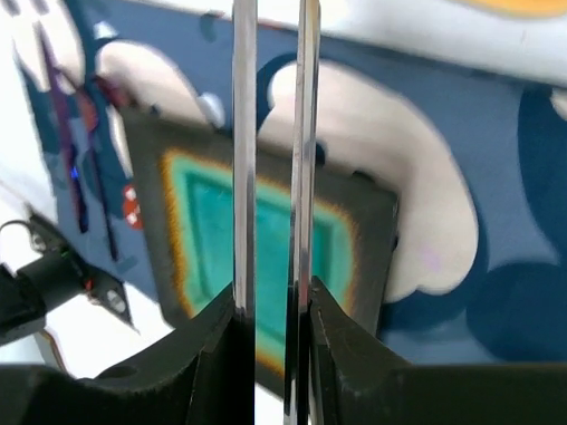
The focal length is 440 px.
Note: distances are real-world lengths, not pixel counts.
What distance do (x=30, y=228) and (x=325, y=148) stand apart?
0.510m

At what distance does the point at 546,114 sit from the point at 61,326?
2.664ft

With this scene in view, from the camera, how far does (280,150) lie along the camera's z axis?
23.9 centimetres

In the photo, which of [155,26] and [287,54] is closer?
[287,54]

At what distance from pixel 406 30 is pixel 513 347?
0.160m

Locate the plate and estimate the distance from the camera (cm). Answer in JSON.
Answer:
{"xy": [202, 221], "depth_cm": 32.4}

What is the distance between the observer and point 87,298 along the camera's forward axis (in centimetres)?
59.7

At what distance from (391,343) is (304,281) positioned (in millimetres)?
174

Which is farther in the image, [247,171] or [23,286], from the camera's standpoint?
[23,286]

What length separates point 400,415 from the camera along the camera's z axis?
3.6cm

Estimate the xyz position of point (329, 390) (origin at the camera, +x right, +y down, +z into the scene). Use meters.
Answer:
(0.007, 0.026, 0.062)

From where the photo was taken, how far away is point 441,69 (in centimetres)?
18.0

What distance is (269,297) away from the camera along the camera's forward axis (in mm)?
314

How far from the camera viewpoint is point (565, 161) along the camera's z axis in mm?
165

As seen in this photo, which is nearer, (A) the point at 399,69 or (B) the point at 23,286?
(A) the point at 399,69

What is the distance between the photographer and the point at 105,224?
451 mm

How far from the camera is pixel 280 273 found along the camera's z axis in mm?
295

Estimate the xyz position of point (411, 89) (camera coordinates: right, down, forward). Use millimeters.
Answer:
(55, -53, 190)
